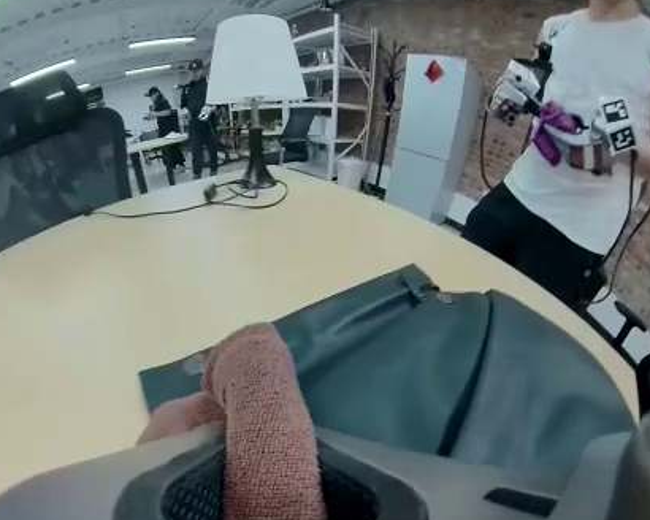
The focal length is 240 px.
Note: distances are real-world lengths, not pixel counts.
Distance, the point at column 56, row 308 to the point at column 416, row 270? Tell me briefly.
It's about 45.8cm.
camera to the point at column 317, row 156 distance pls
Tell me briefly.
Estimated at 324.1cm.
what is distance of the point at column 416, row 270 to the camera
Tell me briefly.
Approximately 29.6cm.
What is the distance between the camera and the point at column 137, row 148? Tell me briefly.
Close to 180.3cm.
